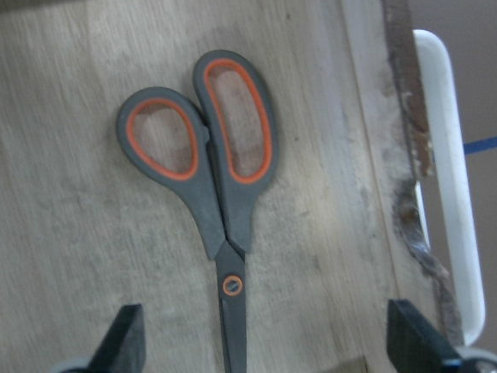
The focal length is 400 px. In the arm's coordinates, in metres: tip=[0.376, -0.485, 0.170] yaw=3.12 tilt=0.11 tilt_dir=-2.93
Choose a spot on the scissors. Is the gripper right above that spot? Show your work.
Scissors: pixel (233, 326)
Where the gripper would land: (247, 272)
Error right in the picture: about -0.008 m
Error up in the picture: about -0.028 m
Picture right, in the arm's axes = (cos(yaw), sin(yaw)) = (cos(3.12), sin(3.12)) = (-1.000, 0.022)
Picture up, in the arm's axes = (-sin(yaw), cos(yaw)) = (-0.022, -1.000)
Move = error right * picture right + error up * picture up = -0.008 * (-1.000, 0.022) + (-0.028) * (-0.022, -1.000) = (0.009, 0.028) m
Goal = tip + move = (0.376, -0.485) + (0.009, 0.028) = (0.385, -0.457) m
Length of the move = sqrt(0.009^2 + 0.028^2) = 0.029 m
Lined up (within 0.02 m)? 0.029 >= 0.02, so no
